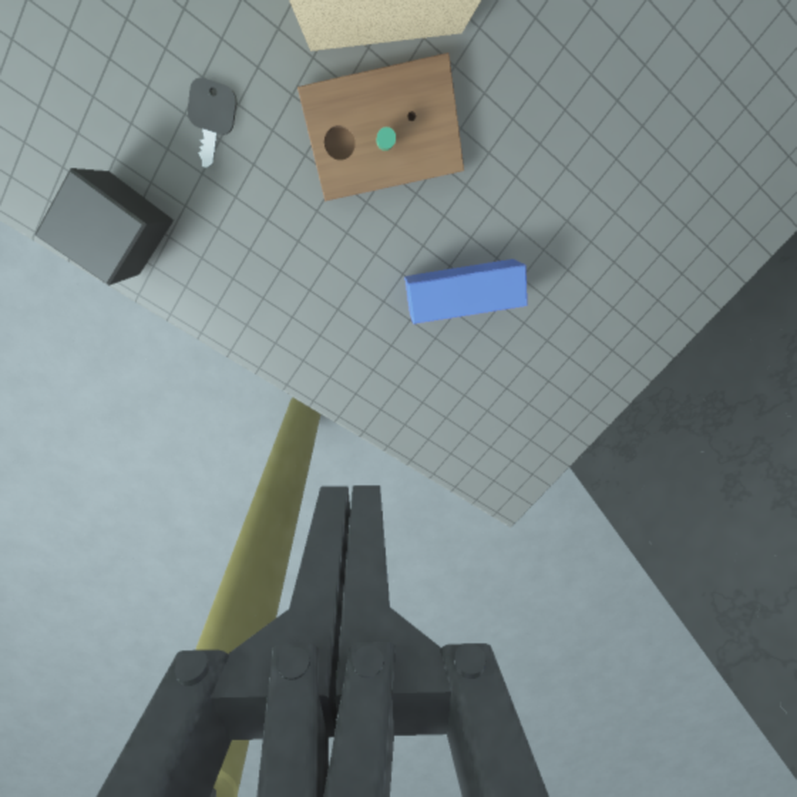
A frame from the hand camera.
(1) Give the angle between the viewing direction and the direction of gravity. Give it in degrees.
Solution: about 23°
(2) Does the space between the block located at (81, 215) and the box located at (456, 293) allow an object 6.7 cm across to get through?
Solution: yes
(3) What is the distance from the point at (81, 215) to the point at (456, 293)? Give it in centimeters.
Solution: about 20.0 cm
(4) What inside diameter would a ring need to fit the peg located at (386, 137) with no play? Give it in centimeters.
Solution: about 1.0 cm
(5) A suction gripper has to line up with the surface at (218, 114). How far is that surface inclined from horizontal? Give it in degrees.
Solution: about 0°
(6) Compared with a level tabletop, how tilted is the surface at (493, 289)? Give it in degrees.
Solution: about 0°
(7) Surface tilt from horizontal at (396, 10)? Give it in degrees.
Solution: about 90°
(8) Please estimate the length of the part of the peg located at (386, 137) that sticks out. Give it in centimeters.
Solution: about 1.6 cm
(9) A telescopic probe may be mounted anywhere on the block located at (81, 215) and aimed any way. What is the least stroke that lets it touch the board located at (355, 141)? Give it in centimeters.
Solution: about 9.0 cm
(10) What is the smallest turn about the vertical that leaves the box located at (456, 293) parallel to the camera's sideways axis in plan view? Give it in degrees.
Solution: about 8°
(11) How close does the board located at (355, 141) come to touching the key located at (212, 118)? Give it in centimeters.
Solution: about 3.5 cm
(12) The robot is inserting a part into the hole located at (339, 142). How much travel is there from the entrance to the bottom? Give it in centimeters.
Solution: about 0.9 cm
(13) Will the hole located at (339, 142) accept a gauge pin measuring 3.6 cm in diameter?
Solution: no
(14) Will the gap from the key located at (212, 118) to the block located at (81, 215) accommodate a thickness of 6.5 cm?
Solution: no
